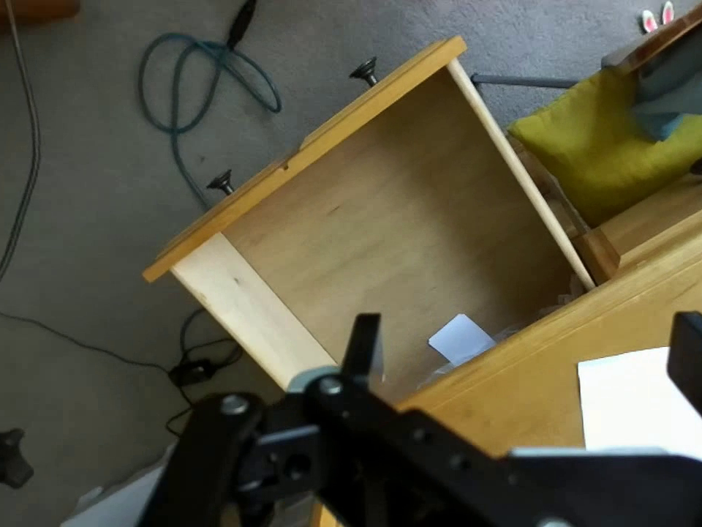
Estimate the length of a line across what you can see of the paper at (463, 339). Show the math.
True size ≈ 5.9 cm
Edges: (444, 356), (479, 327)
Size in the image = √((479 − 444)² + (356 − 327)²) = 45 px
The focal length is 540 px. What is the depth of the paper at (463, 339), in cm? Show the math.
Distance from the camera = focal length × true size ÷ size in the image = 540 × 5.9 ÷ 45 = 70.8 cm
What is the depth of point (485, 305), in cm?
64.9
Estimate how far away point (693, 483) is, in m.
0.088
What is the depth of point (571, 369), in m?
0.492
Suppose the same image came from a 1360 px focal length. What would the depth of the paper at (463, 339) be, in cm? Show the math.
Distance from the camera = focal length × true size ÷ size in the image = 1360 × 5.9 ÷ 45 = 178.3 cm
